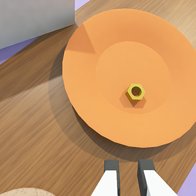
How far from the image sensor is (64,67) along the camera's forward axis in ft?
0.606

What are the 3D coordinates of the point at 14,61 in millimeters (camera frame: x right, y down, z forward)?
(-95, -41, 200)

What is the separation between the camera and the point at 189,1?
0.268 m

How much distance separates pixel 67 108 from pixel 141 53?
0.120m

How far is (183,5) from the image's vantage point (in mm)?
264

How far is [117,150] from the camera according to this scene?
7.36 inches

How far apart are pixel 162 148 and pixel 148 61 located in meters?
0.111

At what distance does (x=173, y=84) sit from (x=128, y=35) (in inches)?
3.43

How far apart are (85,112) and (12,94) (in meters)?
0.083

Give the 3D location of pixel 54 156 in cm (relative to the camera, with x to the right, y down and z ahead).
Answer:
(-4.5, 6.0, 17.7)

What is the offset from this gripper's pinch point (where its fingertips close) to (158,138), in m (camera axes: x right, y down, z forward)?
(0.046, 0.000, 0.074)

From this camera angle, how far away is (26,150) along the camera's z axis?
17.5 cm

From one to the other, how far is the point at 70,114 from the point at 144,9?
0.622 ft

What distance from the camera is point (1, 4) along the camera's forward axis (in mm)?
154

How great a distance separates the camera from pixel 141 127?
0.186 meters

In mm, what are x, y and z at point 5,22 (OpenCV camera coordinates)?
(-91, -74, 173)

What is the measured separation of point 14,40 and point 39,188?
16.2cm

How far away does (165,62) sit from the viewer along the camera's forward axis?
0.223 m

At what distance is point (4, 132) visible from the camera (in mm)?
178
